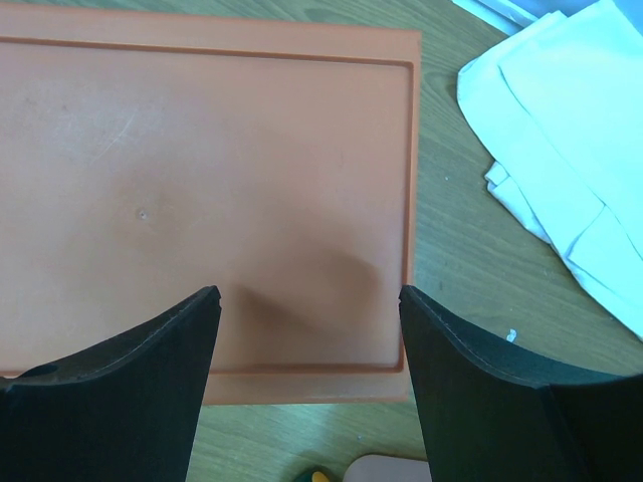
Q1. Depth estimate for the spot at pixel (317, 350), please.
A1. About 17.2cm from the camera.

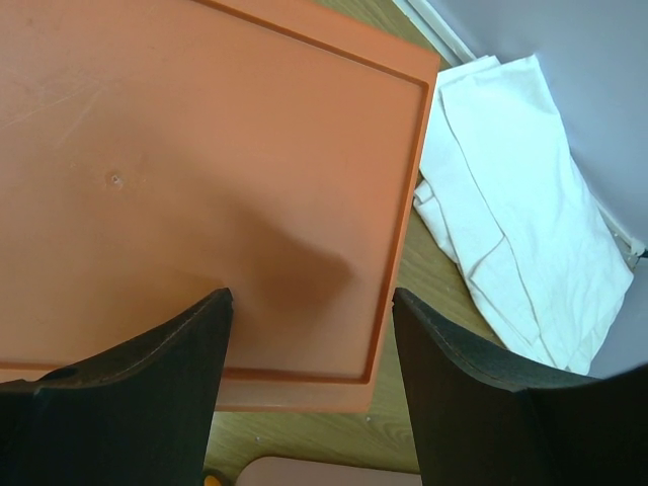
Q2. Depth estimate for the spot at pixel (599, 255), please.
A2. About 40.6cm from the camera.

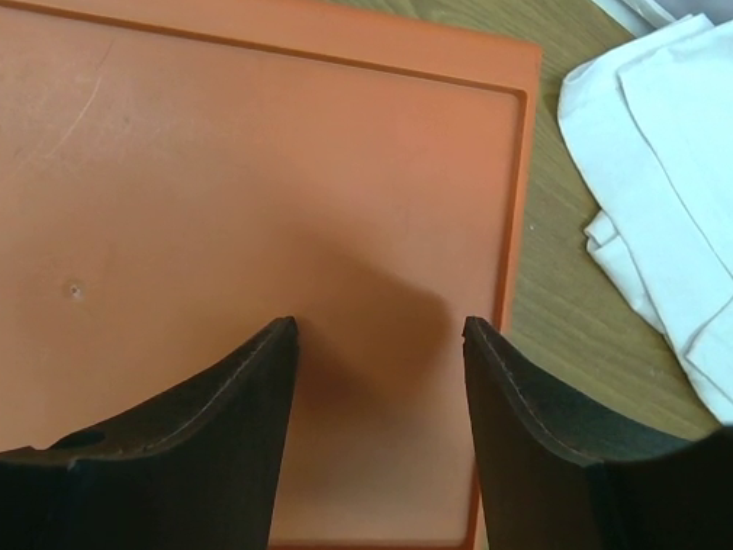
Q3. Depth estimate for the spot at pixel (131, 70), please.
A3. About 14.0cm from the camera.

